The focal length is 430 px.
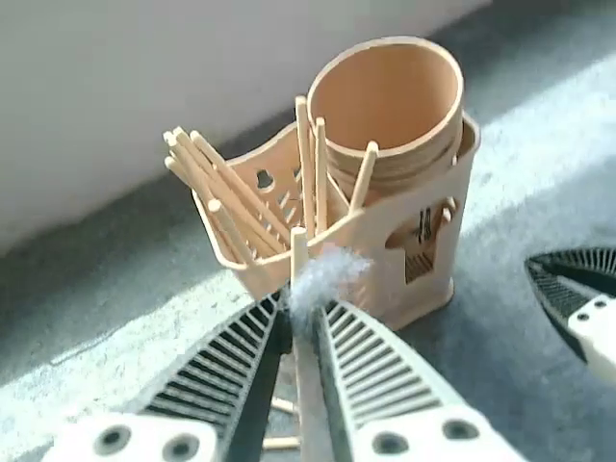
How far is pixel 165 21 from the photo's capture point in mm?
385

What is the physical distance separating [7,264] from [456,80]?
48.1cm

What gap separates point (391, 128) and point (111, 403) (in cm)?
30.1

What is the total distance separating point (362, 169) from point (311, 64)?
336 millimetres

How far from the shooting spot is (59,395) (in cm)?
36.2

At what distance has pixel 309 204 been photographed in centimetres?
23.6

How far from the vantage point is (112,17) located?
36.2 cm

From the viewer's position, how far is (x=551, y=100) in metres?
0.432

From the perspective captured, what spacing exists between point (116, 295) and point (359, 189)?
30.5 centimetres

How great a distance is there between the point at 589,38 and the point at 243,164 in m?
0.440

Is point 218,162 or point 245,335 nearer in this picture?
point 245,335

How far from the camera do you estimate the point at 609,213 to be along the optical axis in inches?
13.89

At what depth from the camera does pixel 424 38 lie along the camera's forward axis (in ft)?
1.742

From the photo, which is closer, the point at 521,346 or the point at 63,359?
the point at 521,346

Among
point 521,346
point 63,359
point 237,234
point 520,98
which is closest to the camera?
point 237,234

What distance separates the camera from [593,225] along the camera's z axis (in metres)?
0.350

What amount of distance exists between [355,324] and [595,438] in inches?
9.93

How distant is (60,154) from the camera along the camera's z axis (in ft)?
1.404

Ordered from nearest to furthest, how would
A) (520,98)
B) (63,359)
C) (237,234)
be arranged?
(237,234), (63,359), (520,98)

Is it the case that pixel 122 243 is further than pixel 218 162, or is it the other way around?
pixel 122 243

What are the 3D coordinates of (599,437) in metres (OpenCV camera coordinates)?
(0.182, 0.129, 0.270)

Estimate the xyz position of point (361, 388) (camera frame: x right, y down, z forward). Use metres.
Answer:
(0.011, 0.033, 0.091)

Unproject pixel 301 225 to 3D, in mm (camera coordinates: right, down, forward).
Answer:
(-5, -4, 308)
